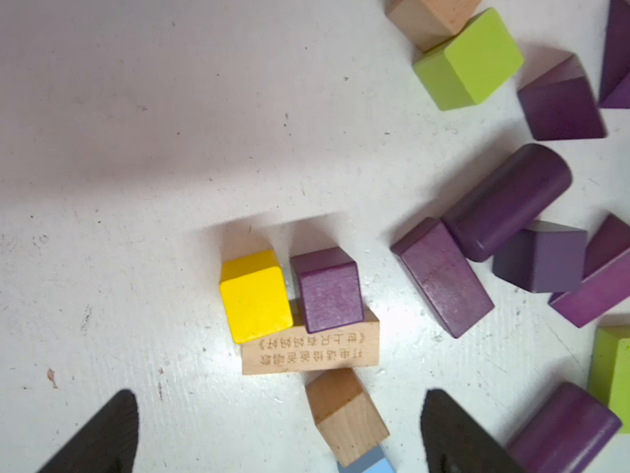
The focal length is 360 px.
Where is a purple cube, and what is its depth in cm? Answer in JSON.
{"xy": [427, 250], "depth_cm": 18.6}
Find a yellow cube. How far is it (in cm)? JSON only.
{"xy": [253, 294], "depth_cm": 16.3}
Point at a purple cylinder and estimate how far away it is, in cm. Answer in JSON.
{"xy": [529, 181], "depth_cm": 17.5}
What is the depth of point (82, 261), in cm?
18.1
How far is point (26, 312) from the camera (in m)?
0.181
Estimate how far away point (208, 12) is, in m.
0.171
